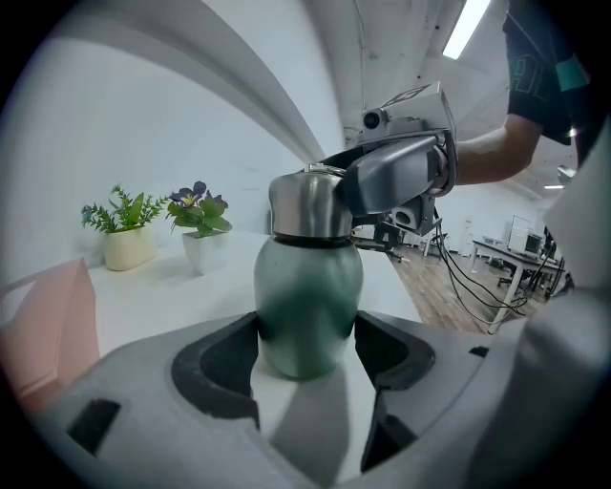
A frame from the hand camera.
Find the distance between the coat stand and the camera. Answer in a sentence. This image doesn't seem to have a coat stand in it.
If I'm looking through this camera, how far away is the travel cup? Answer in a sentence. It's 2.0 inches away.
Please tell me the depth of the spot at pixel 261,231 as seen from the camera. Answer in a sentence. The spot at pixel 261,231 sits about 33.9 inches away.
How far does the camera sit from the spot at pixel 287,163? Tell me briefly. 42.0 inches or so.
